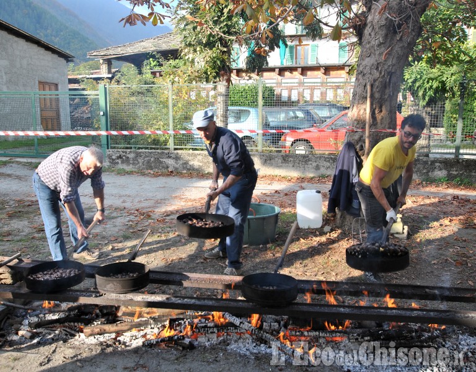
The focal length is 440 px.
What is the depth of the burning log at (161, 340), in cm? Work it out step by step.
Opposite edges: (142, 344), (184, 336)
Actual span ≈ 37.9 cm
Apparent span = √((184 - 142)² + (344 - 336)²) = 43 px
Depth = focal length · actual span / apparent span = 440 · 37.9 / 43 = 387.8 cm
